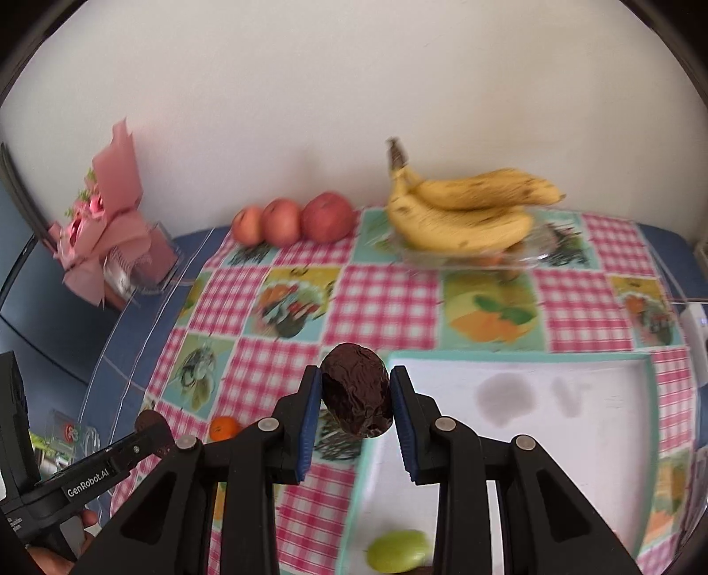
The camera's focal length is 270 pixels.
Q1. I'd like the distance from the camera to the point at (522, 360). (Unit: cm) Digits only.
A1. 20.6

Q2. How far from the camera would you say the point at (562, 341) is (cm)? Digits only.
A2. 21.5

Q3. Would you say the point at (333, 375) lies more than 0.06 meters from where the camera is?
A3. Yes

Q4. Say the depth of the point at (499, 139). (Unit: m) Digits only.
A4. 0.282

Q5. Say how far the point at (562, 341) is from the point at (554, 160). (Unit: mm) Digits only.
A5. 264

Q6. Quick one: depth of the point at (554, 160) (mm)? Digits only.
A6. 270

